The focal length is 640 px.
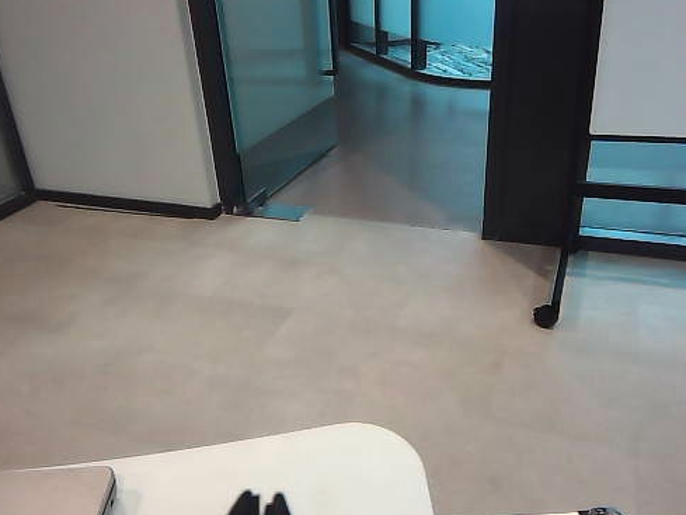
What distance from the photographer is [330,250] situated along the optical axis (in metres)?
2.284

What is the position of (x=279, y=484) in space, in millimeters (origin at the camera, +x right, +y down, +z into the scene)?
(-41, 146, 407)

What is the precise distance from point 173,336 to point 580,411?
1103 mm

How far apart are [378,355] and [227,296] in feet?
1.913

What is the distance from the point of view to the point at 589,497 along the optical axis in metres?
1.242

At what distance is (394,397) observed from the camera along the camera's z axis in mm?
1537

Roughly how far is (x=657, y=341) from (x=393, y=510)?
5.018ft

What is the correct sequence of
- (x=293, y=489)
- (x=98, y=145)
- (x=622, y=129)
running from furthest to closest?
(x=98, y=145)
(x=622, y=129)
(x=293, y=489)

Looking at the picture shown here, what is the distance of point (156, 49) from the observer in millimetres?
2367

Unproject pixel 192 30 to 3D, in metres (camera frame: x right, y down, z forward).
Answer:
(-0.542, -0.820, 2.315)

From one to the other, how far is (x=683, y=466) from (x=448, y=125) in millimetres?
2597

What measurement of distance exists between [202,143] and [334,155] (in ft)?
3.103

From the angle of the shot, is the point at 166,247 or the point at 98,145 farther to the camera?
the point at 98,145

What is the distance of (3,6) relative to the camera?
8.289 ft

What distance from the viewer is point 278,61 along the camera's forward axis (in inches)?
109.33

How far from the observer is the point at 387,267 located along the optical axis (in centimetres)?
214.7

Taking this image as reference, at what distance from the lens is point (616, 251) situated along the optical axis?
2136 mm

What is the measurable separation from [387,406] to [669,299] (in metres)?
0.937

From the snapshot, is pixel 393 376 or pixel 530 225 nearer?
pixel 393 376

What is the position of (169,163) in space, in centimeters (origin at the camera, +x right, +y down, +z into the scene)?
(-70.8, -38.2, 258.9)

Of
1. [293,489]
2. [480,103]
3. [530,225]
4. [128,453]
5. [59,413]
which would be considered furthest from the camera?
[480,103]

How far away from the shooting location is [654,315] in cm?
180.6

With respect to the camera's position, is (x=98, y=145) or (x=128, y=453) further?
(x=98, y=145)
